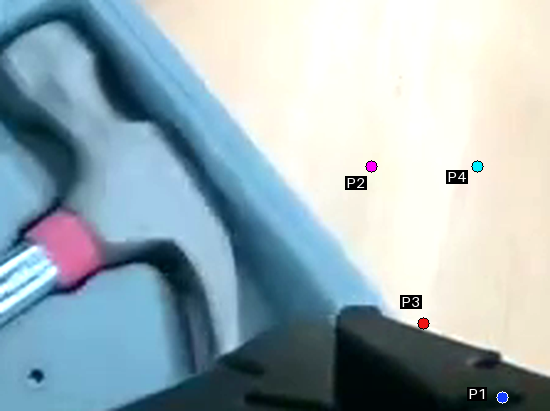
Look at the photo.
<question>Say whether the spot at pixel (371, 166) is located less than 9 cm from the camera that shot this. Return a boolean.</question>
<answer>false</answer>
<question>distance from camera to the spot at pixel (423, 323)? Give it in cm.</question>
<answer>About 18.0 cm from the camera.</answer>
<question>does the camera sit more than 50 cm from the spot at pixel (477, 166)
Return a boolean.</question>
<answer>false</answer>
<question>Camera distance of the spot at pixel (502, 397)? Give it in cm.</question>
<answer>6.7 cm, roughly.</answer>
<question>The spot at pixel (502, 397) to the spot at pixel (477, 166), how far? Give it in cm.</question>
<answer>Roughly 13.6 cm in a straight line.</answer>
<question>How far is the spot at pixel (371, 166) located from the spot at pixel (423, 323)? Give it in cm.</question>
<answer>roughly 3.8 cm</answer>
